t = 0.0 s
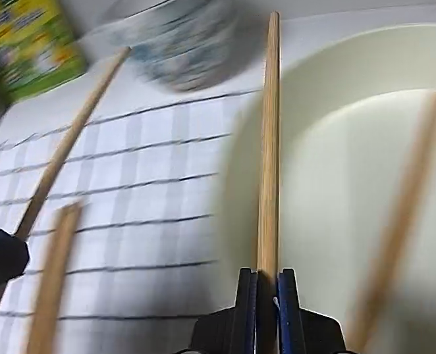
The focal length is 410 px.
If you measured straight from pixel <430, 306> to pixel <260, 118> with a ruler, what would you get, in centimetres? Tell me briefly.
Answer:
15.1 centimeters or so.
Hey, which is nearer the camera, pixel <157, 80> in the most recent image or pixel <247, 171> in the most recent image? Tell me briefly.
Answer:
Closer: pixel <247, 171> in the most recent image
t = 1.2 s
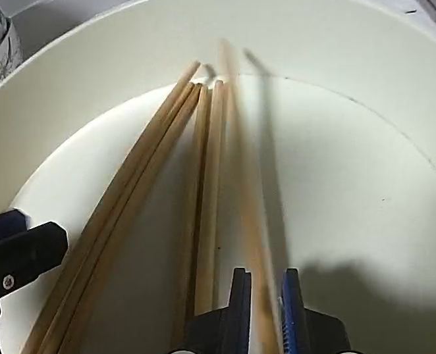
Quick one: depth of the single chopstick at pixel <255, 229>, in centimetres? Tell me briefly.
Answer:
Roughly 16.9 centimeters from the viewpoint.
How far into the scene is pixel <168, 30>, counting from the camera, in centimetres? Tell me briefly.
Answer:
That's 20.9 centimeters.
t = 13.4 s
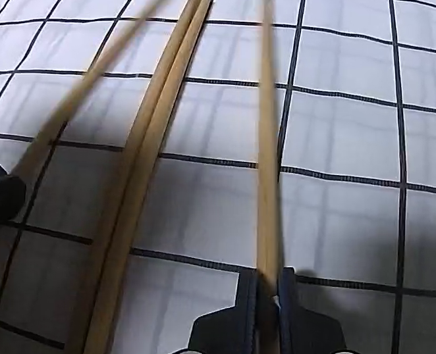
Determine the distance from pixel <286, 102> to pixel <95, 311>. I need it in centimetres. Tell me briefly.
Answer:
Straight line: 10.7 centimeters.
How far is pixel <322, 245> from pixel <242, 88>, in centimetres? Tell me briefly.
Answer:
Approximately 7.4 centimeters.
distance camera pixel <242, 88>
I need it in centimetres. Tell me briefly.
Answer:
Estimated at 16.5 centimeters.
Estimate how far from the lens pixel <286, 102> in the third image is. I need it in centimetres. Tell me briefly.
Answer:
16.0 centimeters from the camera.
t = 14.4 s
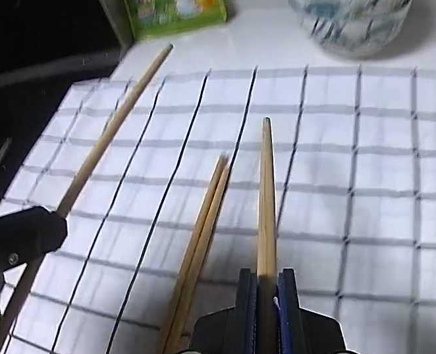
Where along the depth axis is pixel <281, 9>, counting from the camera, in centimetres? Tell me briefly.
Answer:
Somewhere near 45.8 centimeters.
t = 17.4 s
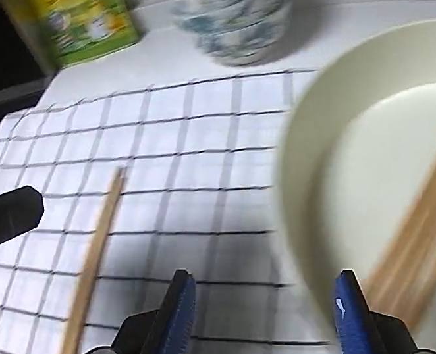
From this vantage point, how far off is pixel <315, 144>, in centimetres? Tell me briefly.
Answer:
26.2 centimeters or so.
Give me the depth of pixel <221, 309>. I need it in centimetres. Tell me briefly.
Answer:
Pixel <221, 309> sits about 25.4 centimeters away.
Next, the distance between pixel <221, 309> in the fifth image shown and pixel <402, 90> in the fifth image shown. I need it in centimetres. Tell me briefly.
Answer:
About 21.3 centimeters apart.
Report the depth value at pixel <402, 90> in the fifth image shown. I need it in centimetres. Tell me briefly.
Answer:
I'd estimate 28.9 centimeters.
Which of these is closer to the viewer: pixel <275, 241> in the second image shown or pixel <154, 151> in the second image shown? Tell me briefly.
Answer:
pixel <275, 241> in the second image shown
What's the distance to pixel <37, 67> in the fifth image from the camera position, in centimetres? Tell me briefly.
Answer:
50.5 centimeters or so.
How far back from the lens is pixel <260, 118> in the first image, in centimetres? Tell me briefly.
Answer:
Estimated at 25.1 centimeters.
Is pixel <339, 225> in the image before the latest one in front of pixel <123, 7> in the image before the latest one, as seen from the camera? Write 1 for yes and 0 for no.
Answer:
1
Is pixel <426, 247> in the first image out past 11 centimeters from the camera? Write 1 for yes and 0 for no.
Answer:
1
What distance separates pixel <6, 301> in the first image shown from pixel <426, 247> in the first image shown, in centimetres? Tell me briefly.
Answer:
Approximately 32.3 centimeters.
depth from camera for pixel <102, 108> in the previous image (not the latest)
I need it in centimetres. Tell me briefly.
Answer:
Its depth is about 40.6 centimeters.
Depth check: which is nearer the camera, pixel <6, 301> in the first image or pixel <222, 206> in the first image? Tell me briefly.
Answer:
Pixel <222, 206> in the first image sits closer.
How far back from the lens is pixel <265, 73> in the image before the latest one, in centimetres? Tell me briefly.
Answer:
Close to 35.4 centimeters.
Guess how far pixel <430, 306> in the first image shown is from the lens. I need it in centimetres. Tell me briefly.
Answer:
The camera is 19.0 centimeters from pixel <430, 306> in the first image shown.
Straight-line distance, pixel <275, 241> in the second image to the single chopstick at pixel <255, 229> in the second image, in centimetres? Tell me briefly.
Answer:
Close to 1.0 centimeters.
